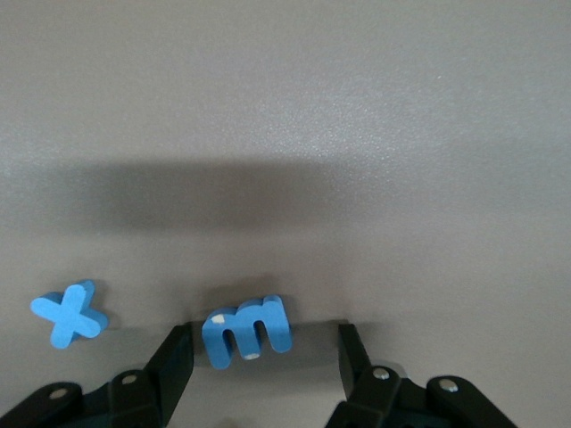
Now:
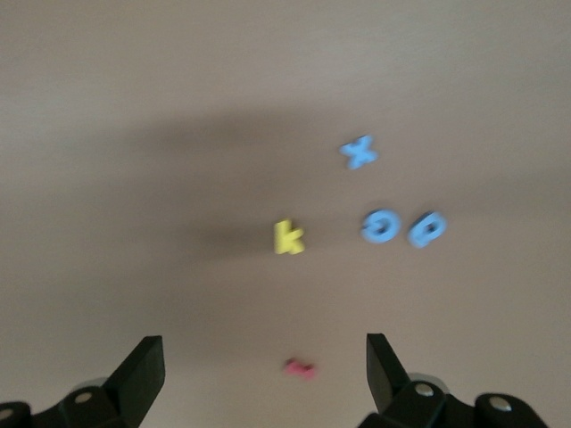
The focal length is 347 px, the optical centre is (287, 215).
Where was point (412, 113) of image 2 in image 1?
[182, 244]
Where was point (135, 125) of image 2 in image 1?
out of view
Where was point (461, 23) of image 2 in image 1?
[271, 80]
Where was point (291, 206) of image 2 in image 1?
out of view
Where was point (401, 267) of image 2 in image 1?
out of view
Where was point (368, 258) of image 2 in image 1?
out of view
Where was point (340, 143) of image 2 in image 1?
[36, 290]
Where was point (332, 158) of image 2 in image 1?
[20, 319]
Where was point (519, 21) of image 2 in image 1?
[383, 90]
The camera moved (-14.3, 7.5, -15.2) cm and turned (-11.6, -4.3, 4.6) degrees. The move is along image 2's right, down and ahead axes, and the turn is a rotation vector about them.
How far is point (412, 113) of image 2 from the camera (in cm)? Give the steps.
Same point in image 1: (182, 244)
Lens distortion: small
With the camera's turn undone = (182, 244) rotated by (11.6, 4.3, -4.6) degrees = (210, 181)
Parallax in x = 210 − 412 = -202 px
Pixels from centre = 210 − 287 = -77 px
Depth = (focal length × move right − pixels from centre × move ahead) / parallax = (347 × (-14.3) − (-77) × (-15.2)) / (-202) = (-4962.1 − 1170.4) / (-202) = -6132.5 / (-202) = 30.4 cm
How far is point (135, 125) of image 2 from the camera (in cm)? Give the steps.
Same point in image 1: out of view, so can't triangulate
Estimated depth ≈ 31.3 cm
